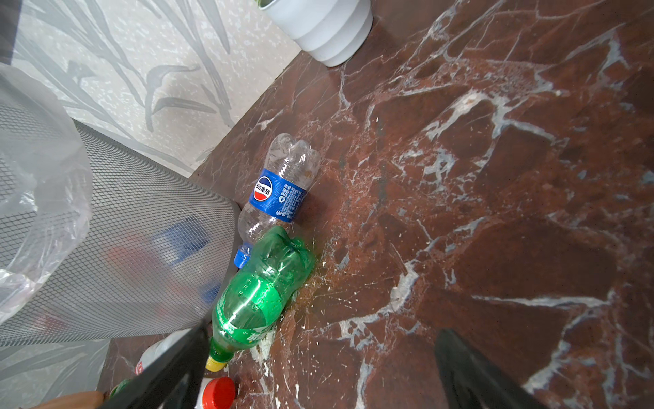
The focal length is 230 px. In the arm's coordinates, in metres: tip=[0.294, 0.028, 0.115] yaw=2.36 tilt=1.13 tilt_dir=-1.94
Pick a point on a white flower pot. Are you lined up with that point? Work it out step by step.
White flower pot: pixel (328, 26)
Going straight down, the gripper lands at: (411, 339)
Gap right in the image ~ -0.012 m
Gap up in the image ~ 0.319 m
Image right, in the arm's axes = (cos(yaw), sin(yaw)) = (cos(2.36), sin(2.36)) = (-0.710, 0.704)
Image up, in the arm's axes = (-sin(yaw), cos(yaw)) = (-0.704, -0.710)
Move = gap right * image right + gap up * image up = -0.012 * (-0.710, 0.704) + 0.319 * (-0.704, -0.710) = (-0.216, -0.235) m
New position = tip + move = (0.294, 0.028) + (-0.216, -0.235) = (0.078, -0.207) m
Length of the move = sqrt((-0.216)**2 + (-0.235)**2) = 0.319 m
Lined up (within 0.02 m)? 0.319 >= 0.02, so no
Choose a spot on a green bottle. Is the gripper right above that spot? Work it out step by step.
Green bottle: pixel (276, 271)
Going straight down, the gripper lands at: (411, 339)
Gap right in the image ~ -0.097 m
Gap up in the image ~ 0.053 m
Image right, in the arm's axes = (cos(yaw), sin(yaw)) = (cos(2.36), sin(2.36)) = (-0.710, 0.704)
Image up, in the arm's axes = (-sin(yaw), cos(yaw)) = (-0.704, -0.710)
Move = gap right * image right + gap up * image up = -0.097 * (-0.710, 0.704) + 0.053 * (-0.704, -0.710) = (0.032, -0.106) m
New position = tip + move = (0.294, 0.028) + (0.032, -0.106) = (0.326, -0.078) m
Length of the move = sqrt(0.032**2 + (-0.106)**2) = 0.111 m
Lined up (within 0.02 m)? 0.111 >= 0.02, so no
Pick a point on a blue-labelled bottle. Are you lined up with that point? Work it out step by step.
Blue-labelled bottle: pixel (291, 165)
Going straight down, the gripper lands at: (411, 339)
Gap right in the image ~ -0.076 m
Gap up in the image ~ 0.155 m
Image right, in the arm's axes = (cos(yaw), sin(yaw)) = (cos(2.36), sin(2.36)) = (-0.710, 0.704)
Image up, in the arm's axes = (-sin(yaw), cos(yaw)) = (-0.704, -0.710)
Move = gap right * image right + gap up * image up = -0.076 * (-0.710, 0.704) + 0.155 * (-0.704, -0.710) = (-0.055, -0.164) m
New position = tip + move = (0.294, 0.028) + (-0.055, -0.164) = (0.239, -0.136) m
Length of the move = sqrt((-0.055)**2 + (-0.164)**2) = 0.173 m
Lined up (within 0.02 m)? 0.173 >= 0.02, so no
